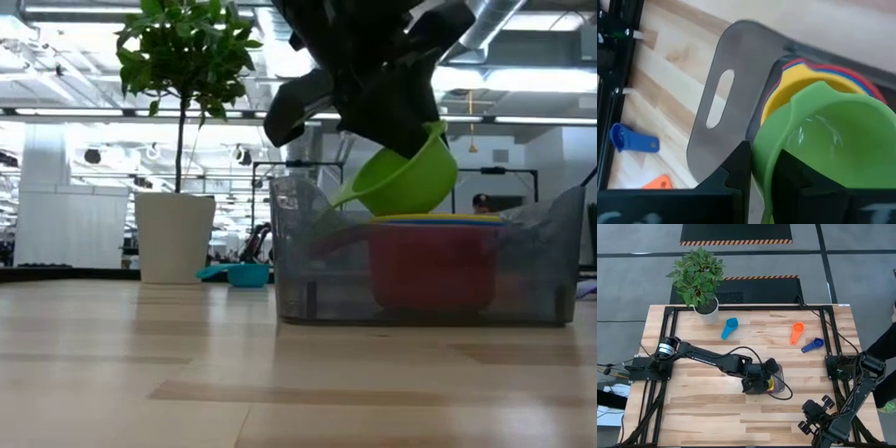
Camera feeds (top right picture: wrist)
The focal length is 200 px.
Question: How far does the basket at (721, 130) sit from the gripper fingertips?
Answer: 156mm

